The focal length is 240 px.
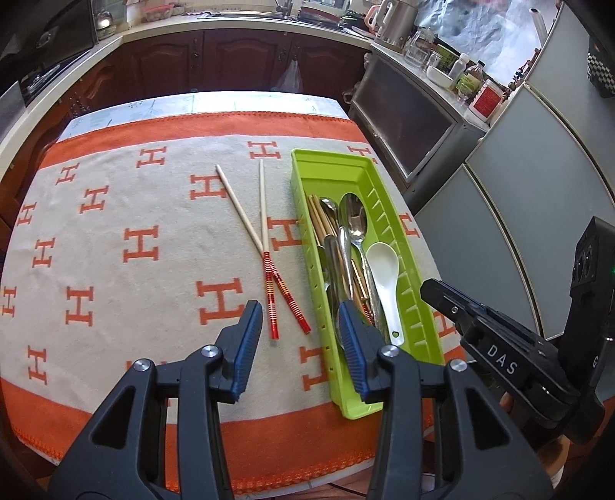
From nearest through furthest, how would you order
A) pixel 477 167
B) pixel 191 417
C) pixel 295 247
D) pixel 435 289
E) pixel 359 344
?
pixel 191 417, pixel 359 344, pixel 435 289, pixel 295 247, pixel 477 167

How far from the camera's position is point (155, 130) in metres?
0.313

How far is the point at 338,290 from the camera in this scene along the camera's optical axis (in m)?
0.225

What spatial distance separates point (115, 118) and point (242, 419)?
1.785 ft

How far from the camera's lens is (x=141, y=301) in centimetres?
19.3

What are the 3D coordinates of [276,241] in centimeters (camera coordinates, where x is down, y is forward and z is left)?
(0.1, 26.5, 2.7)

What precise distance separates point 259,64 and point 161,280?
0.980m

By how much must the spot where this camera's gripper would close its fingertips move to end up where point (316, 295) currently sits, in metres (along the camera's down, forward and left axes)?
(0.018, 0.094, -0.015)

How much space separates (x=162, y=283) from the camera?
209 mm

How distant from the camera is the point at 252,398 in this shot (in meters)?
0.177

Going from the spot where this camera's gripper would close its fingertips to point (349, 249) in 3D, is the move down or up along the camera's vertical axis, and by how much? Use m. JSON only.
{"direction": "up", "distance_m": 0.026}

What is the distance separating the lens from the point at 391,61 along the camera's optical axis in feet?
2.257

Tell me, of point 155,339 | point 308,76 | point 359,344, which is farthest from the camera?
point 308,76

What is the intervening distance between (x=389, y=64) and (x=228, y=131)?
816mm

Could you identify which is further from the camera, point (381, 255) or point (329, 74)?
point (329, 74)

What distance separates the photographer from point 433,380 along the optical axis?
6.0cm

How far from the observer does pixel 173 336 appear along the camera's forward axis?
7.36 inches

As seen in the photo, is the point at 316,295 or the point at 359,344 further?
the point at 316,295

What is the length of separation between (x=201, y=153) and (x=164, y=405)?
12.71 inches

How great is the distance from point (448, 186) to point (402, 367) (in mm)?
726

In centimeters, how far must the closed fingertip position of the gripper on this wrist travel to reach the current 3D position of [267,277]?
10.3

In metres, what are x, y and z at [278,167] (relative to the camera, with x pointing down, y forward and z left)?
(-0.104, 0.324, 0.032)

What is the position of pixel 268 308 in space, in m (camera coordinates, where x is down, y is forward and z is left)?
(0.062, 0.211, 0.030)

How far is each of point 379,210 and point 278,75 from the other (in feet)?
3.008

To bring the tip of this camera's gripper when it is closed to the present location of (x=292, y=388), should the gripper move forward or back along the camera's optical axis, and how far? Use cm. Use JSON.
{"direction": "forward", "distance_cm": 5.9}

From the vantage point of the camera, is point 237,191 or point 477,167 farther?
point 477,167

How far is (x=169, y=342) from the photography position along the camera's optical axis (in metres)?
0.183
